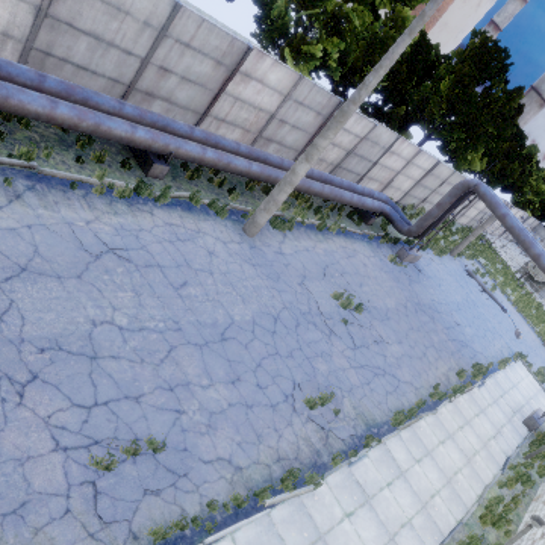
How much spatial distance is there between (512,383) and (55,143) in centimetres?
2194

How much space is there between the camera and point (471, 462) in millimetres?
15061

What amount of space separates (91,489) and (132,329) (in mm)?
3600

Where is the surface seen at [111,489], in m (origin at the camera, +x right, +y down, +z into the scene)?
(-2.51, 3.45, 7.63)

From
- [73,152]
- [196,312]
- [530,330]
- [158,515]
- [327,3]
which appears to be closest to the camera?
[158,515]

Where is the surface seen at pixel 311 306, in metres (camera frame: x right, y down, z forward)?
(1.31, 1.16, 15.64)

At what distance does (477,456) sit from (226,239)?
11282 mm

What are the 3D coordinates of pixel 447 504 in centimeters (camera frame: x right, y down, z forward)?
(500, 665, 1261)

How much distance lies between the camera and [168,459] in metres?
8.61

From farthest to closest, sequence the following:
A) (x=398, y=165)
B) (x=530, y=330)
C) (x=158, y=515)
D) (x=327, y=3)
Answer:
(x=530, y=330) → (x=398, y=165) → (x=327, y=3) → (x=158, y=515)

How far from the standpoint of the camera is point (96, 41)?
14623mm

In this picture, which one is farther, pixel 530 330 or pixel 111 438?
pixel 530 330

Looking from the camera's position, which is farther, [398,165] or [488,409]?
[398,165]

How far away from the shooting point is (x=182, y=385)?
10.1 m

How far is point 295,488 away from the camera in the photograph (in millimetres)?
9574

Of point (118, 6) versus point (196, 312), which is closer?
point (196, 312)

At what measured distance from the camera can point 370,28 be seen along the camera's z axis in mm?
29767

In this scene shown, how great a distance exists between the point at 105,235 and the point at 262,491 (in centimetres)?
682

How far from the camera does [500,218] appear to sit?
850 inches

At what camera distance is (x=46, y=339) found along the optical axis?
9029 mm

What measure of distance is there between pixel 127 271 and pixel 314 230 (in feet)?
32.8

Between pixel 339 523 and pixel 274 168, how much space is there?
40.5 ft

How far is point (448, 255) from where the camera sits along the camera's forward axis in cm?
3222
